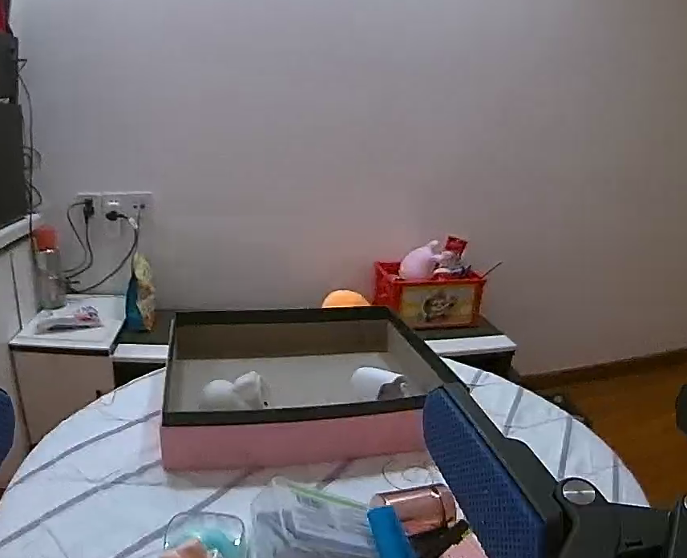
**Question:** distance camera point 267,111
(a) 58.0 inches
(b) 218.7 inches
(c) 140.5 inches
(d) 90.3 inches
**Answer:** a

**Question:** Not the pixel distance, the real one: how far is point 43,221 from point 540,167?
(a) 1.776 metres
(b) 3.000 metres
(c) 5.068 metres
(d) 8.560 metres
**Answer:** a

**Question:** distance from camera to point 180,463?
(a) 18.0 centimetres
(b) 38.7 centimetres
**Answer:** b

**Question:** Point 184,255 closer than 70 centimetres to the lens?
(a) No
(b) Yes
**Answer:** a

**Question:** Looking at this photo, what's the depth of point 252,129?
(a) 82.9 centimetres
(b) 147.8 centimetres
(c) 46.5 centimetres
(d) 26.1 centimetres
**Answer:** b

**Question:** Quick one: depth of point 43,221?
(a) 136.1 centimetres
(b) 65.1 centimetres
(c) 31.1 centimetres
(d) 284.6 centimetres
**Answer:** a

